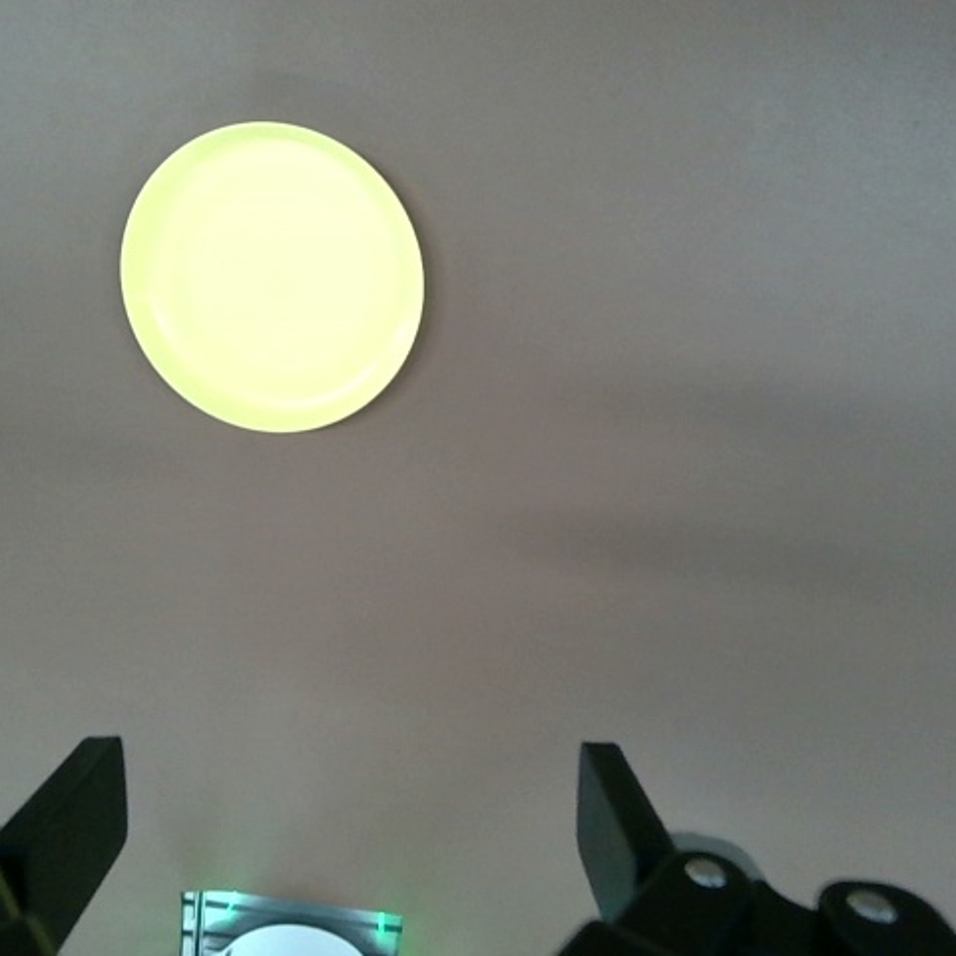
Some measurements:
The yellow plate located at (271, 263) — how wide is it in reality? Close to 18.6 cm.
